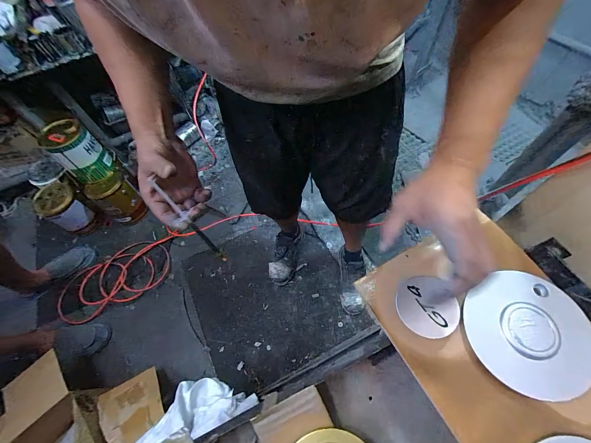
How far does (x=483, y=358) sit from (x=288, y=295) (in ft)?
2.67

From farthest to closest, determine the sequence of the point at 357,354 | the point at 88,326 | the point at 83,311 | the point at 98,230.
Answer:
the point at 98,230 → the point at 83,311 → the point at 88,326 → the point at 357,354

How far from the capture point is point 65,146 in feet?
3.36

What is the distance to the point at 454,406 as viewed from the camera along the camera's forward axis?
30.5cm

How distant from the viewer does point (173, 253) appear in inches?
46.45

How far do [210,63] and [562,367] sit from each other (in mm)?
540

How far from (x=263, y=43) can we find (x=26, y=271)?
140.2 centimetres

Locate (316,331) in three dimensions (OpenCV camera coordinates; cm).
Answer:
(8.0, 41.9, 100.9)

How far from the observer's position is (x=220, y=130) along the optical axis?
1.49 metres

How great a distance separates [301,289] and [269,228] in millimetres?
313

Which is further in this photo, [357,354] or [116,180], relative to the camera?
[116,180]

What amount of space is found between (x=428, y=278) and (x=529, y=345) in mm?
129

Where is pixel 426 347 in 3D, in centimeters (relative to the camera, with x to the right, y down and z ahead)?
(16.4, 15.8, 33.4)

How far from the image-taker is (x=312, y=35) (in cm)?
27.5

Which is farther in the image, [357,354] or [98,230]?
[98,230]

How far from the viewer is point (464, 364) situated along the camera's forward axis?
321mm

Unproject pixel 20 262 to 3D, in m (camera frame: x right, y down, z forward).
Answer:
(-1.104, 0.165, 1.069)

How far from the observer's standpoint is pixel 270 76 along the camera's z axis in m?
0.34

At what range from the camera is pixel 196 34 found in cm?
28.0

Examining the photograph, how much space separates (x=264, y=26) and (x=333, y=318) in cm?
97.0

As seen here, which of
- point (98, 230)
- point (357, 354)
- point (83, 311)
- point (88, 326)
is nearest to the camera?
point (357, 354)

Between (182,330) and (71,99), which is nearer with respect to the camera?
(182,330)

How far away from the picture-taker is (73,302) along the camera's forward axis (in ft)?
3.52
